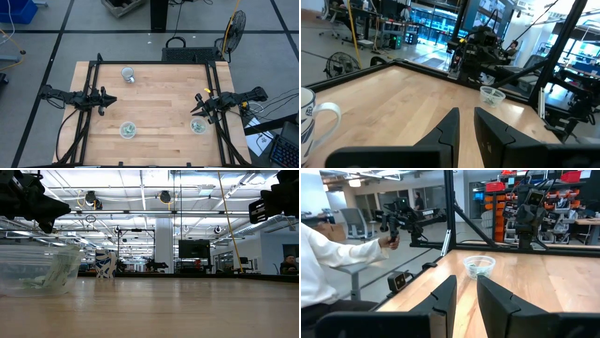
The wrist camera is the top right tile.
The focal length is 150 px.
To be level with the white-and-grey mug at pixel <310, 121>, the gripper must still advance 2.9 in.
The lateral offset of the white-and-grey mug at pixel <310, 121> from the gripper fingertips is 7.8 in to the left.
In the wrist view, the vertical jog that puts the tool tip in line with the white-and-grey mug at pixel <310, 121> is 2.3 in down.
